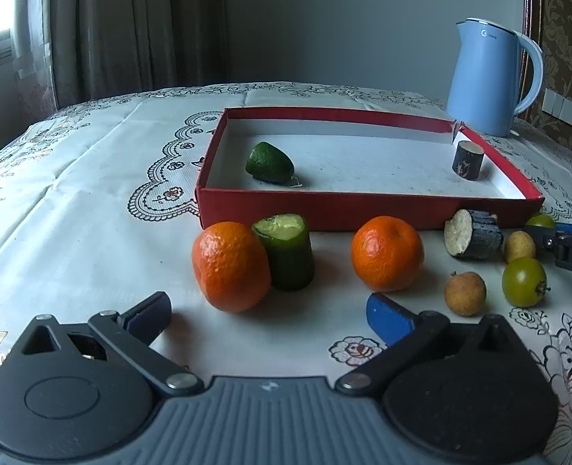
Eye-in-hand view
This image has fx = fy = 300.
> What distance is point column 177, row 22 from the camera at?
35.3 inches.
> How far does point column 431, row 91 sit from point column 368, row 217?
44.9 inches.
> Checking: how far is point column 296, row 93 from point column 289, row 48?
29.3 inches.
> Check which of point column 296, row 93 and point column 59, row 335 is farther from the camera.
Point column 296, row 93.
